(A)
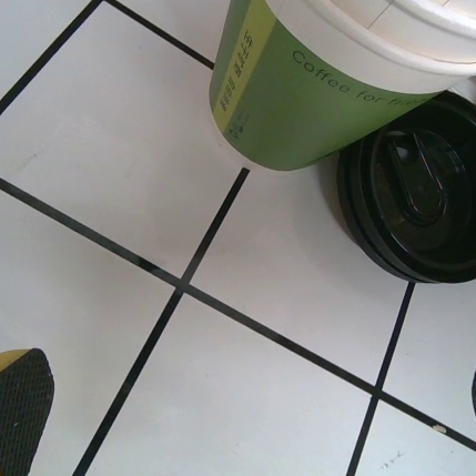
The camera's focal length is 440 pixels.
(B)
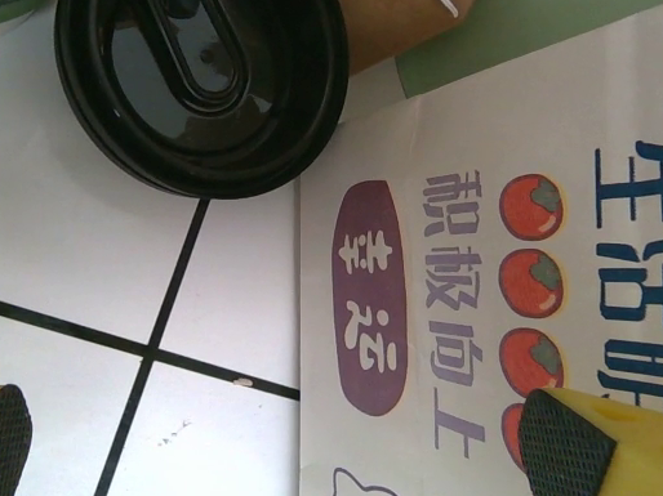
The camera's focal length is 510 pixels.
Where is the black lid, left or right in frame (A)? Right
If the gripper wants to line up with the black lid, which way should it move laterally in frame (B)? Left
